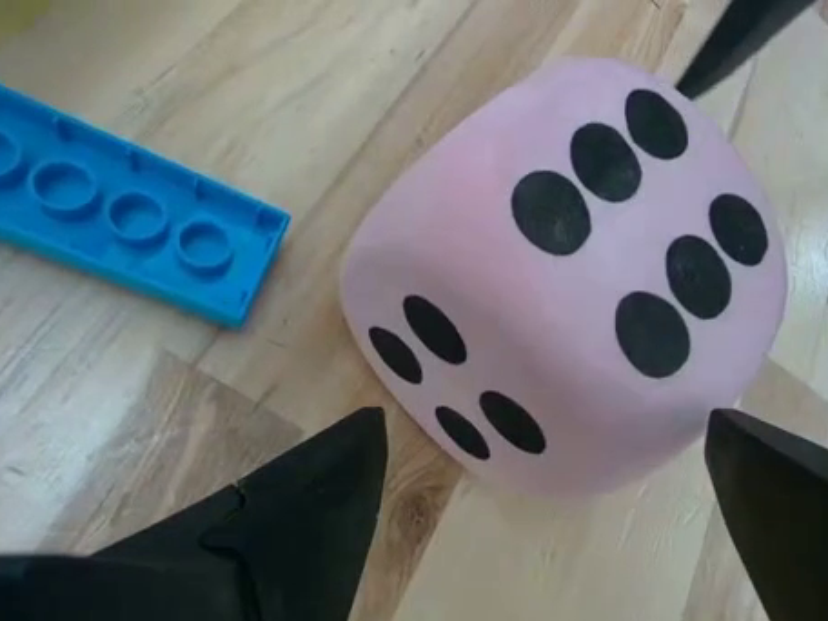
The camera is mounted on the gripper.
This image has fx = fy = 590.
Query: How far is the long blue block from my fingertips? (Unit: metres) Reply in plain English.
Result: The fingertips are 0.121 m from the long blue block.
